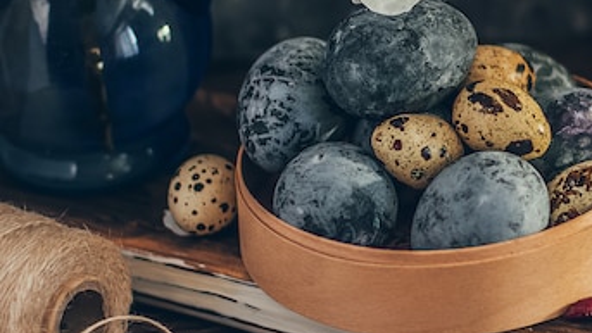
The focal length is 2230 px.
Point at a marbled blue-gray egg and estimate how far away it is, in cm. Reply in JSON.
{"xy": [397, 59], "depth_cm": 80.5}
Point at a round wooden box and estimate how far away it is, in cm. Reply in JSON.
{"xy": [444, 275], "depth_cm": 77.5}
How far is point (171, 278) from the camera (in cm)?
85.0
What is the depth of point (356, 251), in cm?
77.8
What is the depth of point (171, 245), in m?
0.856
